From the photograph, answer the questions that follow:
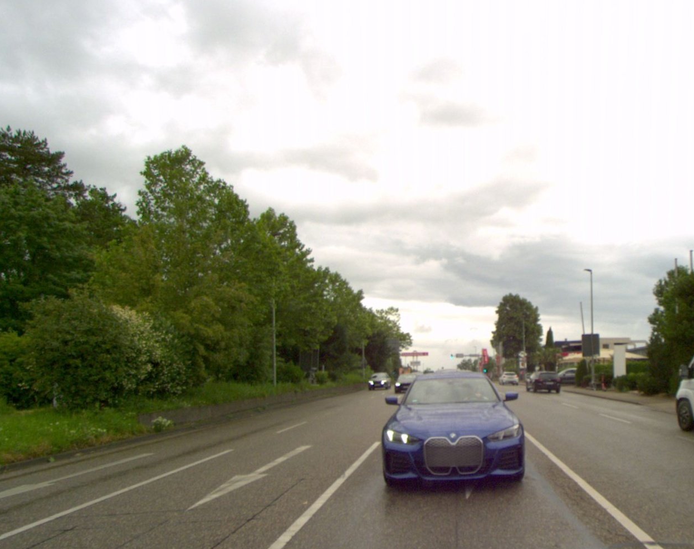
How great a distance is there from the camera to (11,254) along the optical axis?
3838cm

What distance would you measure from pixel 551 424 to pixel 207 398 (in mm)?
12902

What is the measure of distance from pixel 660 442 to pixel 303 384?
2411cm

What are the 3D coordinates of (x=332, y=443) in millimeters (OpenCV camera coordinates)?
(-292, 3904, 11585)

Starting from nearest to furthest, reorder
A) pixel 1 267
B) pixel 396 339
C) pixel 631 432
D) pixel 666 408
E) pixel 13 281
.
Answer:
pixel 631 432 → pixel 666 408 → pixel 1 267 → pixel 13 281 → pixel 396 339

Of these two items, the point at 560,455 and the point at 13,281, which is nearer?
the point at 560,455

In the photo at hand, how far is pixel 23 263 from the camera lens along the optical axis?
3920 cm

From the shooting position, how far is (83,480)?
924cm

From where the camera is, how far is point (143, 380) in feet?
51.3

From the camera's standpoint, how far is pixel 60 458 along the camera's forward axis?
11666mm

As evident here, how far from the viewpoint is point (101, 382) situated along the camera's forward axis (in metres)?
14.8

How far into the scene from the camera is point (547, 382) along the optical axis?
97.6ft

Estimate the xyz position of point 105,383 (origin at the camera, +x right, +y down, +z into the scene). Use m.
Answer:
(-6.16, 3.01, 14.75)

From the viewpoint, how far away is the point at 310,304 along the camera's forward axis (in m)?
31.8

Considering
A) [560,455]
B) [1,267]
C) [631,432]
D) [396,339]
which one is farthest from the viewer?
[396,339]

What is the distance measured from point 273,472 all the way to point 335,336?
3393 centimetres

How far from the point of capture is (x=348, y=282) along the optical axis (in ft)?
172

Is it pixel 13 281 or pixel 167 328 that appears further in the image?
pixel 13 281

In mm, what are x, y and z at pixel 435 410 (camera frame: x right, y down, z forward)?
(1504, 2281, 8251)

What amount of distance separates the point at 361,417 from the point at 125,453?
806 centimetres

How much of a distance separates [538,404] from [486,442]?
1622 centimetres

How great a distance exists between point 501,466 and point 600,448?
410cm

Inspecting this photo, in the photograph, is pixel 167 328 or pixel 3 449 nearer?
pixel 3 449
